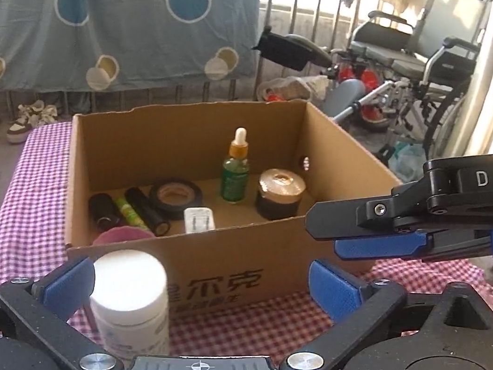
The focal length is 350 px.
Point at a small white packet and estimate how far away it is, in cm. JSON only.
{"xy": [200, 220], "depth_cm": 32.9}
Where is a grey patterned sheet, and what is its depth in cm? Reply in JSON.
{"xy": [84, 4], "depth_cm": 129.1}
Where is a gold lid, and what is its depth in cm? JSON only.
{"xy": [280, 194], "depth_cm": 38.5}
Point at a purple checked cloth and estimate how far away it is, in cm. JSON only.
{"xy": [33, 197], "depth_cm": 40.4}
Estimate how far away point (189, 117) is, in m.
0.408
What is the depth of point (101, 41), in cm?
141.2
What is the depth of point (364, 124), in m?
1.655
